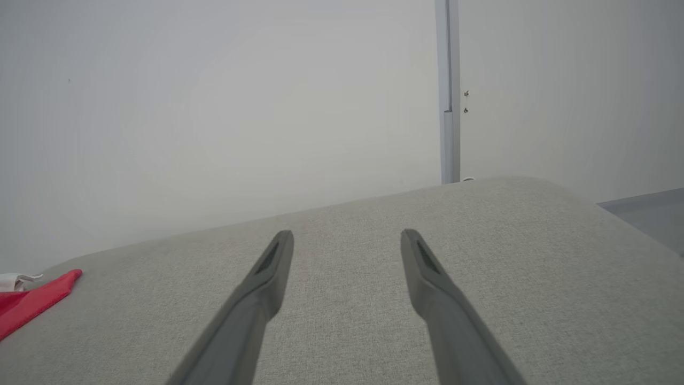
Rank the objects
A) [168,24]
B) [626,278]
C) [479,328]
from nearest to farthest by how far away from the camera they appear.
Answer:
[479,328]
[626,278]
[168,24]

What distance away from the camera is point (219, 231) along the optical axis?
0.487m

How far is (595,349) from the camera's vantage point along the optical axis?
0.190 meters

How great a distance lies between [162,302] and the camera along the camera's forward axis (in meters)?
0.332

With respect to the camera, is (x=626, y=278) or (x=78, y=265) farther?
(x=78, y=265)

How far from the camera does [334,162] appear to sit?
2.086ft

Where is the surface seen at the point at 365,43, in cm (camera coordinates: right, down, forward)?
(5.0, -30.2, 52.9)

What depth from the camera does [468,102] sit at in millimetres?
654

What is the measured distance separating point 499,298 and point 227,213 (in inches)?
24.82

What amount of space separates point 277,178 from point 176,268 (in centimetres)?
30.9

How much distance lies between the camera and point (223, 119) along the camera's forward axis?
1.915 ft

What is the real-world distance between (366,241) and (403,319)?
0.126m

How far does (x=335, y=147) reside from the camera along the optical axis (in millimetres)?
620

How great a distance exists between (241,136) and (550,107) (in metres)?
0.772

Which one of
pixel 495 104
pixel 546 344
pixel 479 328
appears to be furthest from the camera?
pixel 495 104

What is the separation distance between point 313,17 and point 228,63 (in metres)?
0.196

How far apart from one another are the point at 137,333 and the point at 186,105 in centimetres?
45.8

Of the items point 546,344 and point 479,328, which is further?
point 546,344

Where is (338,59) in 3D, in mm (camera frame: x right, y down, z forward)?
(-4, -274, 540)

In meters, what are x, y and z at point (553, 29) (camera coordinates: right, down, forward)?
(0.490, -0.375, 0.579)

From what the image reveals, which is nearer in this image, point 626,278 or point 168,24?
point 626,278

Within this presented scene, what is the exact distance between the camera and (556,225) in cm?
32.8

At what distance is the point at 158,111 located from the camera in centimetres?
56.9
